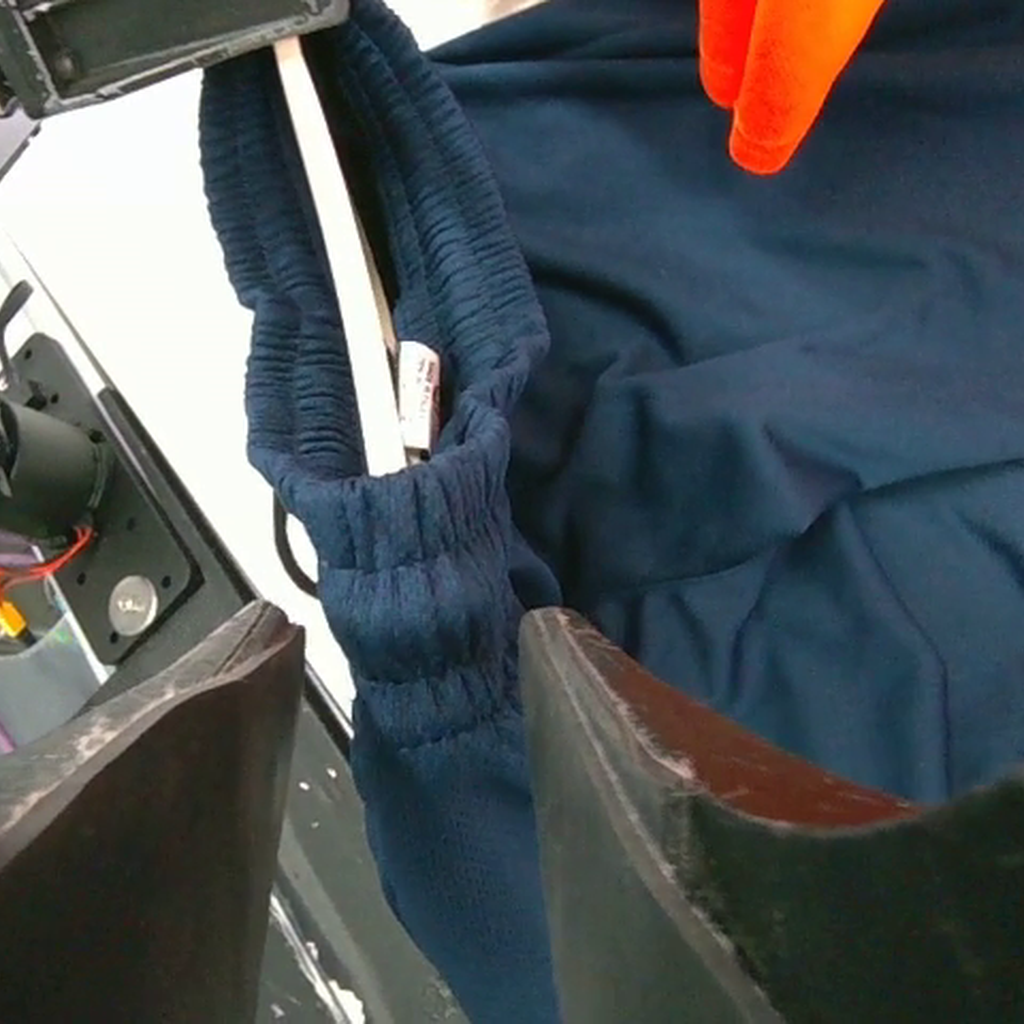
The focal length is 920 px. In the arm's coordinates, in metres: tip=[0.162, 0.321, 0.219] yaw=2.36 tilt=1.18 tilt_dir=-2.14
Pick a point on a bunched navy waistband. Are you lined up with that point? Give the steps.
Bunched navy waistband: pixel (432, 555)
Where the gripper would land if it went straight down: (684, 693)
Error right in the picture ≈ -0.017 m
Error up in the picture ≈ 0.020 m
Picture right, in the arm's axes = (cos(yaw), sin(yaw)) = (cos(2.36), sin(2.36)) = (-0.710, 0.704)
Picture up, in the arm's axes = (-sin(yaw), cos(yaw)) = (-0.704, -0.710)
Move = error right × picture right + error up × picture up = -0.017 × (-0.710, 0.704) + 0.020 × (-0.704, -0.710) = (-0.002, -0.026) m
Target = tip + move = (0.162, 0.321) + (-0.002, -0.026) = (0.160, 0.295) m
Length of the move = √((-0.002)² + (-0.026)²) = 0.026 m
Lined up (within 0.02 m)? 0.026 ≥ 0.02, so no
